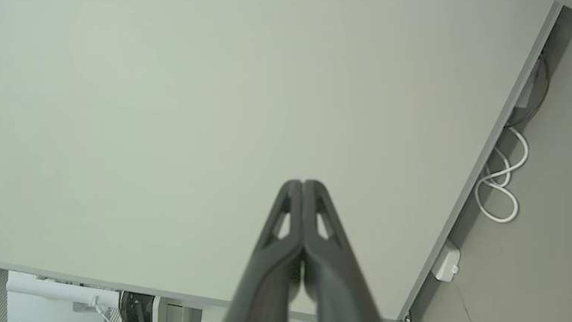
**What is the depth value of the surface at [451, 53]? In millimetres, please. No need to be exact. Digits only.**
674

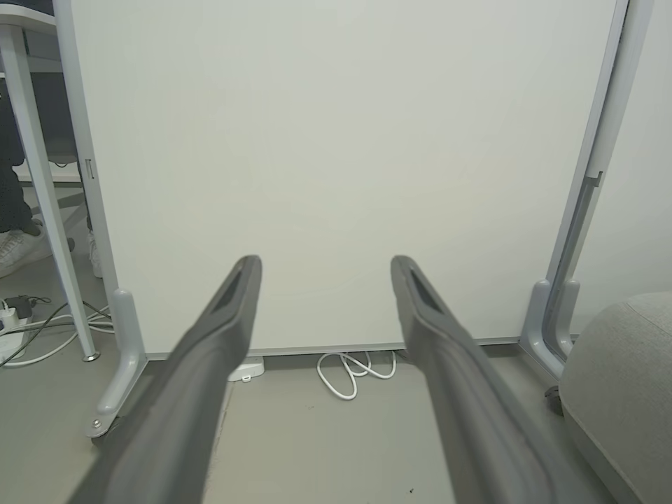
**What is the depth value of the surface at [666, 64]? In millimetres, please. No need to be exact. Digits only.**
632

